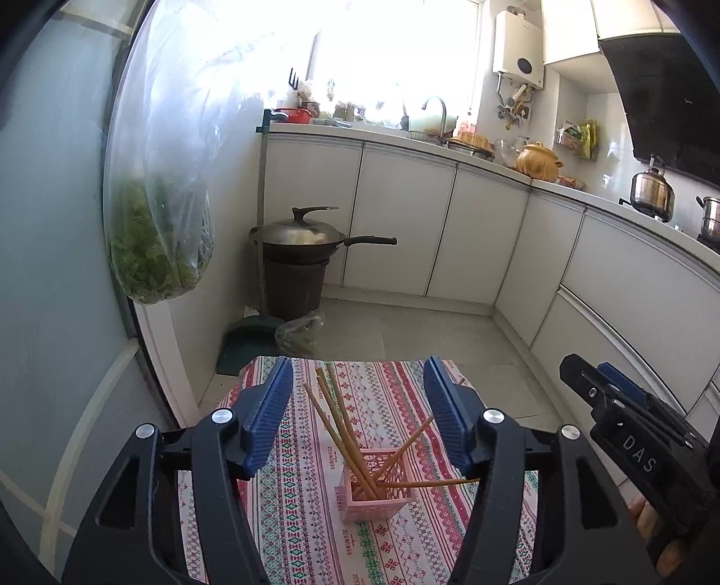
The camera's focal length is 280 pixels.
proximity winner the surface at column 550, row 242 vs the surface at column 502, row 306:
the surface at column 550, row 242
the surface at column 505, row 165 depth (from camera):
129.6 centimeters
the surface at column 465, row 171 z-depth:
104.2 centimeters
the surface at column 568, row 302 depth estimate:
82.2 centimeters
the surface at column 263, row 446 vs the surface at column 524, row 242 nearer:
the surface at column 263, row 446
